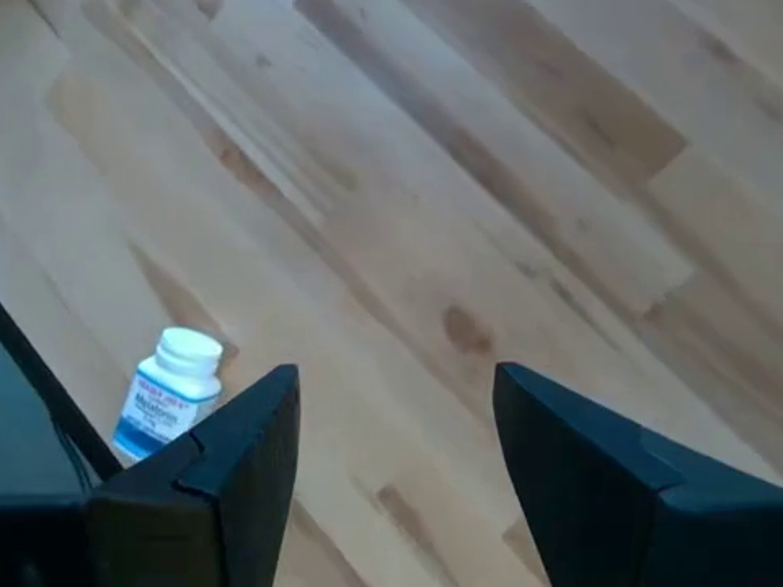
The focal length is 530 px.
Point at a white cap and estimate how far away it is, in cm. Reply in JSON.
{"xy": [190, 351], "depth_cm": 32.9}
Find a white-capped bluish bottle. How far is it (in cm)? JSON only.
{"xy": [175, 385], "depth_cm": 32.3}
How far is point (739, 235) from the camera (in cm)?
26.4
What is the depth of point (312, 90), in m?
0.329
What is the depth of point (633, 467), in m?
0.064
